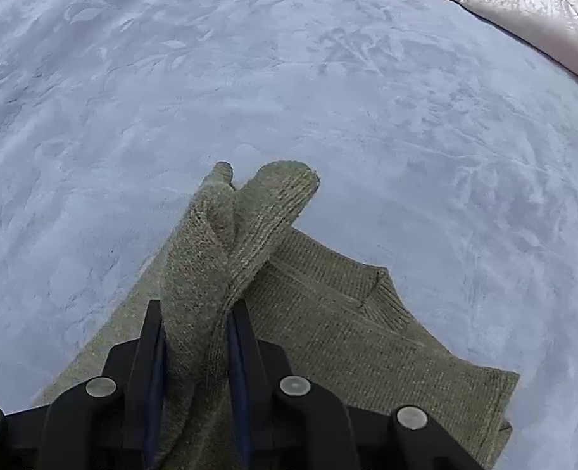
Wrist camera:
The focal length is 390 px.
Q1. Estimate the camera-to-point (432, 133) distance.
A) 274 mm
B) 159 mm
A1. A

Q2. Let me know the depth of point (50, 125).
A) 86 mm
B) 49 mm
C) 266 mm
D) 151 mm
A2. C

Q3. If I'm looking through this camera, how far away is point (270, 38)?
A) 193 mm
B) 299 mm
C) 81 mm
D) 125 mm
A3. B

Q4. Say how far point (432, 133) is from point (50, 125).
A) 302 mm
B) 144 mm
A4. A

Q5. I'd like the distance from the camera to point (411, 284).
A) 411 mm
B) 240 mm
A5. B

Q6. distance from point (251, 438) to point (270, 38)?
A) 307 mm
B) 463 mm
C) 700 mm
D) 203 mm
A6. A

